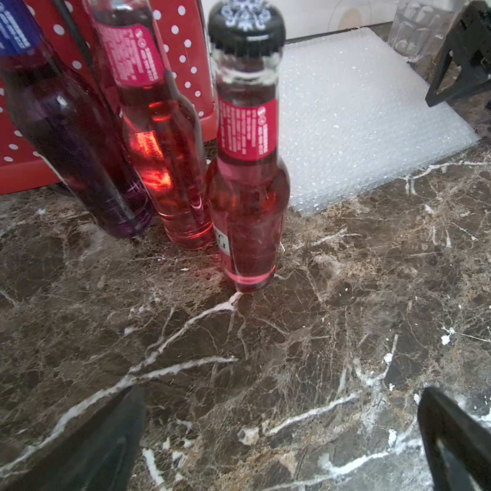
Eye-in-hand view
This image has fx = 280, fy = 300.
> The bubble wrap sheet at (x=362, y=131): still ahead of the fingertips after they advance 85 cm in the direction they face? Write 1 for yes and 0 for no.
0
> What planar nudge makes the fingers point straight at the bubble wrap sheet at (x=362, y=131)? (Unit: cm) Round it. Tell me briefly.
I'd say 11 cm right and 5 cm up.
> wrist cam says up or down from the tool axis for the dark cap at (x=245, y=23)? Tell me briefly.
Direction: up.
> How should I move — left/right, up/down — so the gripper aims at the bottle at (x=57, y=109)? (Unit: cm) Round it. Tell me briefly.
Move the gripper 14 cm left and 8 cm up.
> how far till the fingertips are even with the bottle at (x=57, y=109)
(Unit: cm) Round it. Tell me briefly.
13 cm.
> From the camera, how far is the dark cap at (x=245, y=23)? (Unit: cm) Round it. Tell me briefly.
Around 9 cm.
> Am I to the right of the dark cap at (x=245, y=23), meaning I should slide left? Write 1 for yes and 0 for no.
1
